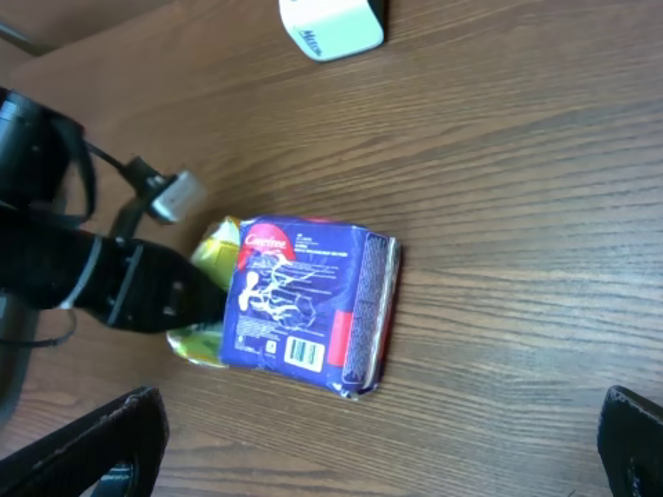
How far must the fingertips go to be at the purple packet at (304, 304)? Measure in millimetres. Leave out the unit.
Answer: 240
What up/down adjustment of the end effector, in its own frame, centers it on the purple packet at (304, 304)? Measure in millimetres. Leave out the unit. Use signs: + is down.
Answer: 104
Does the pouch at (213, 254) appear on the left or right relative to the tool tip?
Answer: left
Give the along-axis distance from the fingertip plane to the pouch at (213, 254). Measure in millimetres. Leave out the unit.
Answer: 284
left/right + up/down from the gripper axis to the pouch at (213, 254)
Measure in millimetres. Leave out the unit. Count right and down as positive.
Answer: -149, 100
